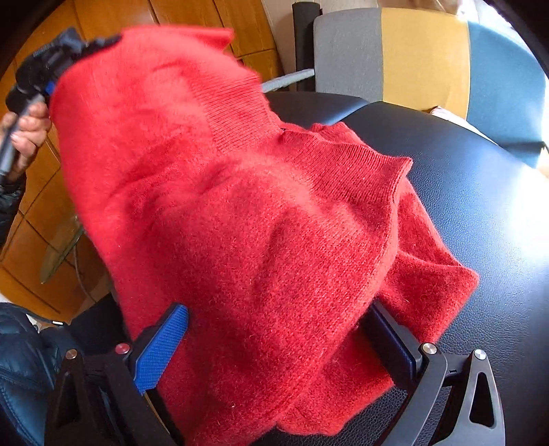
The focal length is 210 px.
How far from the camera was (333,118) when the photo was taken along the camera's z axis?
0.941ft

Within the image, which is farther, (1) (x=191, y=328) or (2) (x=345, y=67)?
(2) (x=345, y=67)

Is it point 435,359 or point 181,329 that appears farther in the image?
point 181,329

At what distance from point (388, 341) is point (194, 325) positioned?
9.7 cm

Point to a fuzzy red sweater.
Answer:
(260,219)

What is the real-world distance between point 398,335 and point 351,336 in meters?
0.03

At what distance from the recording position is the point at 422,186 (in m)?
0.16

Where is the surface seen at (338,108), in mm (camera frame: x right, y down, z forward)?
(117, -235, 314)

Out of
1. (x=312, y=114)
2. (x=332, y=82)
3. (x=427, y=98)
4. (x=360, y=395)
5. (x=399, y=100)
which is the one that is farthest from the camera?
(x=332, y=82)

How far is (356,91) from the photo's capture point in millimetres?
699

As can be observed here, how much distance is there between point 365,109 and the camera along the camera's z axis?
29.4cm

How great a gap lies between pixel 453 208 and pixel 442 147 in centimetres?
12.0

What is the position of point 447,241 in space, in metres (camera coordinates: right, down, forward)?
(0.133, 0.001, 0.121)

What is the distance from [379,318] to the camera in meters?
0.08

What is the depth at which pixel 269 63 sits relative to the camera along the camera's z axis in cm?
106.0

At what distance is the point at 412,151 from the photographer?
19.5cm

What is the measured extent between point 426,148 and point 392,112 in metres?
0.13

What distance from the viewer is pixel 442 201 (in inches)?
5.65
